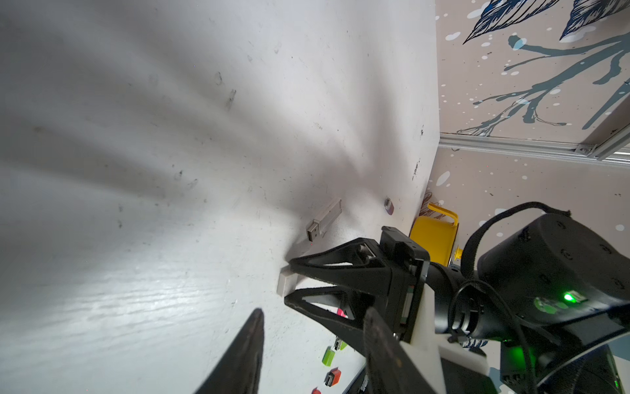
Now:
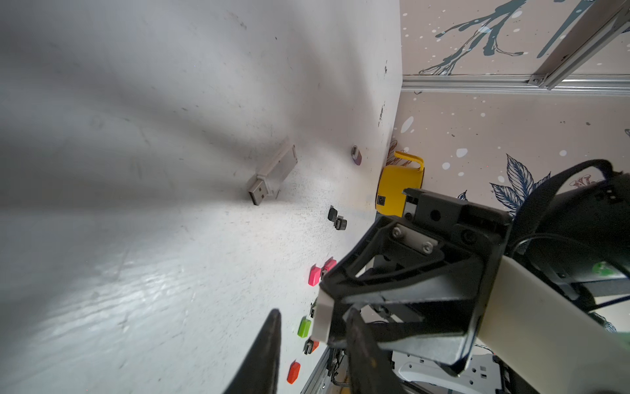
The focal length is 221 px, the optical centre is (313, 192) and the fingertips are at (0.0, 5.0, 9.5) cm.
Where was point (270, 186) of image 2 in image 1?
[321, 228]
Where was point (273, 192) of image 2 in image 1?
[322, 233]
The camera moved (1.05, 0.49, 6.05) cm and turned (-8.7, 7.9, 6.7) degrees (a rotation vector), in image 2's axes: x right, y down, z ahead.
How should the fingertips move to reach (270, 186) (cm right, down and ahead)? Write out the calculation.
In image 1: (321, 228)
Lens distortion: small
Without the rotation = (321, 228) rotated by (8.7, -7.9, -6.7) degrees = (293, 195)
Shift in x = 293 - 270 = 23 px
Pixels from centre = 293 - 313 = -20 px
Depth = (focal length * move right - pixels from centre * move ahead) / shift = (221 * 1.05 - (-20) * 6.05) / 23 = (232.05 - (-121)) / 23 = 353.05 / 23 = 15.3 cm
Right of the camera = (x - centre x) * depth / focal length = (270 - 313) * 15.3 / 221 = -3.0 cm
Down from the camera = (y - centre y) * depth / focal length = (186 - 192) * 15.3 / 221 = -0.4 cm
From the fingertips = (right, down, depth) - fingertips = (-3.0, -0.4, 15.3) - (0.0, 5.0, 9.5) = (-3.0, -5.4, 5.8) cm
Would closing now pinch that exact spot? no
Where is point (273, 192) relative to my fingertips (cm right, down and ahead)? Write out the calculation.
In image 1: (322, 233)
Lens distortion: small
Without the rotation = (322, 233) rotated by (8.7, -7.9, -6.7) degrees = (294, 200)
Shift in x = 294 - 273 = 21 px
Pixels from centre = 294 - 313 = -19 px
Depth = (focal length * move right - pixels from centre * move ahead) / shift = (221 * 1.05 - (-19) * 6.05) / 21 = (232.05 - (-114.95)) / 21 = 347 / 21 = 16.5 cm
Right of the camera = (x - centre x) * depth / focal length = (273 - 313) * 16.5 / 221 = -3.0 cm
Down from the camera = (y - centre y) * depth / focal length = (192 - 192) * 16.5 / 221 = 0.0 cm
From the fingertips = (right, down, depth) - fingertips = (-3.0, 0.0, 16.5) - (0.0, 5.0, 9.5) = (-3.0, -5.0, 7.0) cm
Would closing now pinch that exact spot? no
